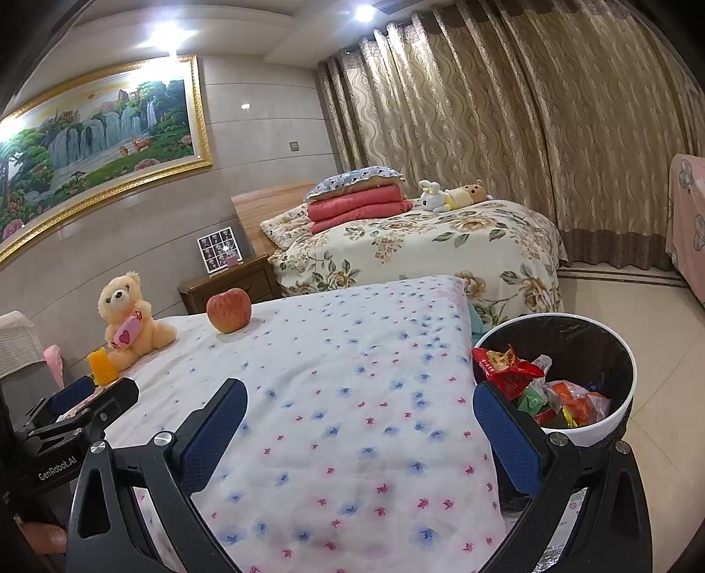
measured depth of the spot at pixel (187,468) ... 58 mm
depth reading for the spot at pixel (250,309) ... 504 mm
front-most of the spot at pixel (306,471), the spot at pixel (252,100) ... the spot at pixel (306,471)
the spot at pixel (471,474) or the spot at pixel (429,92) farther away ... the spot at pixel (429,92)
